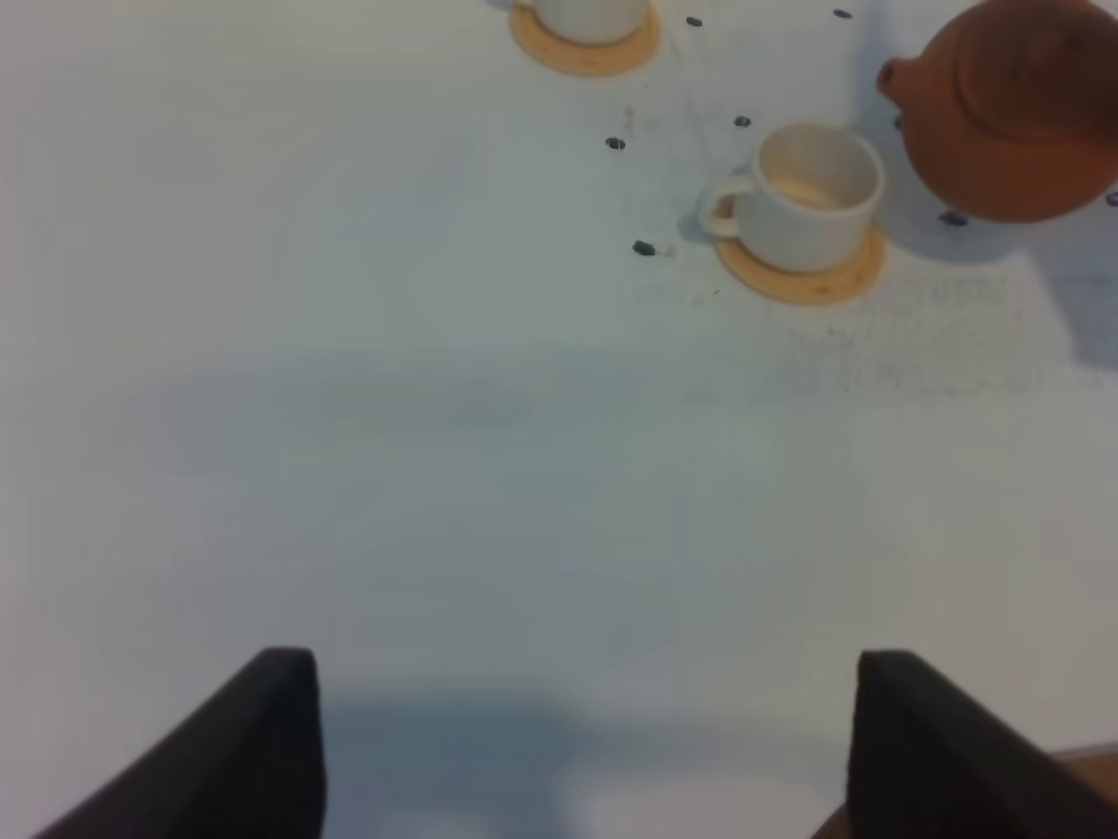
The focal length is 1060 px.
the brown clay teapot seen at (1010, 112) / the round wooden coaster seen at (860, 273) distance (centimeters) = 8.6
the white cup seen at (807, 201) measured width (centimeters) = 5.2
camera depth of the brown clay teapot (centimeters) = 37.0
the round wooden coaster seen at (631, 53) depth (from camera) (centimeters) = 49.7
